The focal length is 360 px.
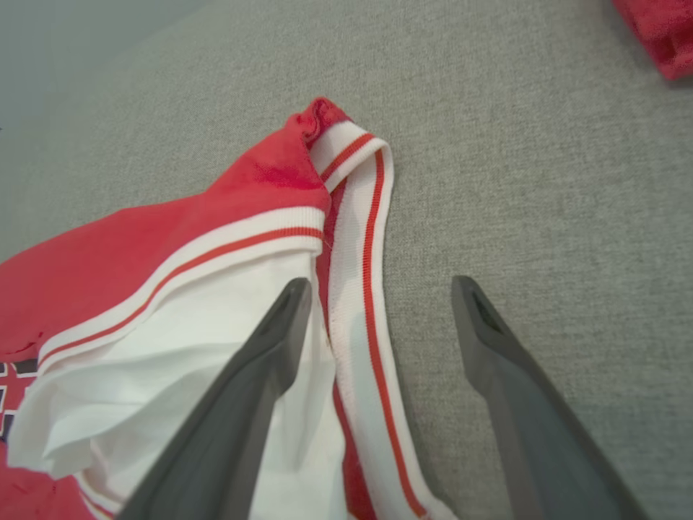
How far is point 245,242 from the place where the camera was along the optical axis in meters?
0.14

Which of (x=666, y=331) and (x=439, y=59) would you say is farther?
(x=439, y=59)

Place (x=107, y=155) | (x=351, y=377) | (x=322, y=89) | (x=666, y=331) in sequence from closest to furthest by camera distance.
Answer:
(x=666, y=331) → (x=351, y=377) → (x=322, y=89) → (x=107, y=155)

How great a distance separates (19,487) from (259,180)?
0.20m

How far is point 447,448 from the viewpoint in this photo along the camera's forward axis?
0.357 feet

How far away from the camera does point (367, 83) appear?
0.548 ft

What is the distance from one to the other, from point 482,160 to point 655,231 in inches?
2.30

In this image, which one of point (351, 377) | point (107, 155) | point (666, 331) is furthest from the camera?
point (107, 155)

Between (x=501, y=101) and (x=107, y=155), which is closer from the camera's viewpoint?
(x=501, y=101)

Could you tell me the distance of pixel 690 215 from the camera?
3.75 inches

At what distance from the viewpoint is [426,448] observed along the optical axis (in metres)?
0.11

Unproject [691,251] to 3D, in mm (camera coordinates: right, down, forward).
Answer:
(99, -2, 93)

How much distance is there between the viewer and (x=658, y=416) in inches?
3.44

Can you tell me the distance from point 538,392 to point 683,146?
98 mm

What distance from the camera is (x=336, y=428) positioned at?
11.9 centimetres

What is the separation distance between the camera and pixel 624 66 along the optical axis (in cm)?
11.6

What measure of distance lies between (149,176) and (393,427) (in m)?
0.21

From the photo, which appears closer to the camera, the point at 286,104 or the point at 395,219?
the point at 395,219

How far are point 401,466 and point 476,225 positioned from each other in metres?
0.08

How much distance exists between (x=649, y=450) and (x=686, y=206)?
0.230 ft

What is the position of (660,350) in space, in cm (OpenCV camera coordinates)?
(8.6, 2.5, 9.1)

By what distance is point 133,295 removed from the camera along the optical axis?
0.584 feet

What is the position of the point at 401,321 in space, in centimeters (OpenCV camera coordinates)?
(1.9, 2.1, 12.4)
